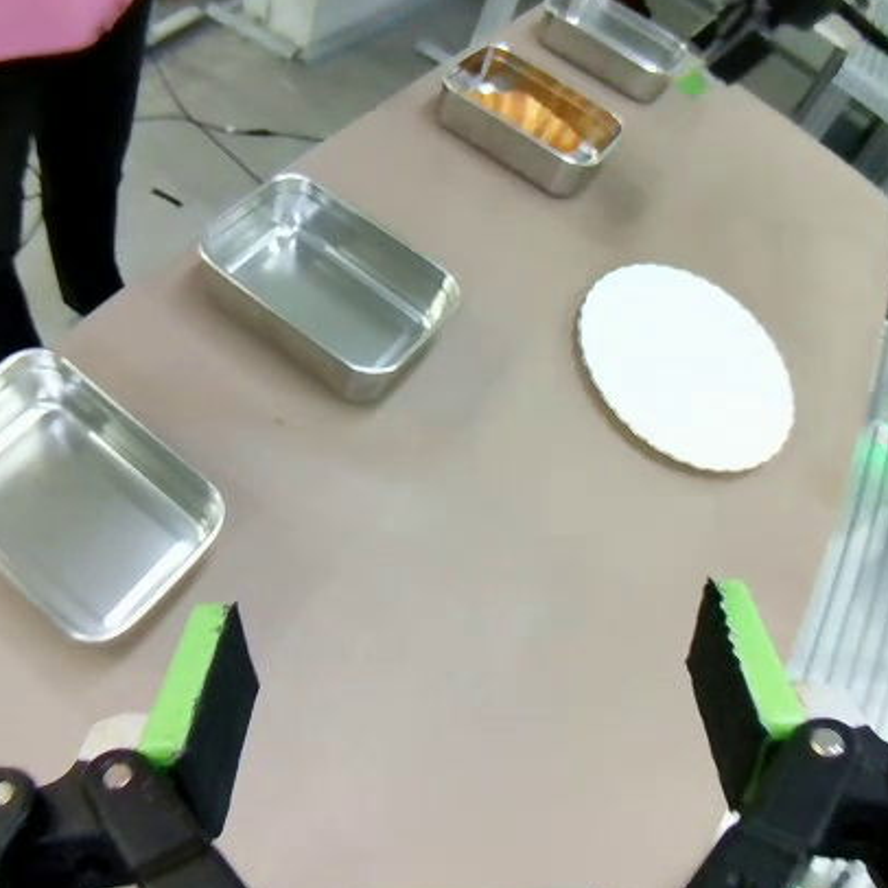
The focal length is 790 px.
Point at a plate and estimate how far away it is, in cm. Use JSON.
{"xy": [685, 364], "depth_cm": 70.0}
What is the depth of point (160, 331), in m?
0.583
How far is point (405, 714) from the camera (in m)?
0.479
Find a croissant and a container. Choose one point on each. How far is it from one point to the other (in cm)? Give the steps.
Croissant: at (506, 108), depth ≈ 82.8 cm
Container: at (335, 291), depth ≈ 64.2 cm
Offset across the image ≈ 28.7 cm
Depth offset = 82.8 - 64.2 = 18.6 cm
Total distance = √(offset across the image² + depth offset²) = √(28.7² + 18.6²) = 34.2 cm
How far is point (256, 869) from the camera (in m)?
0.401
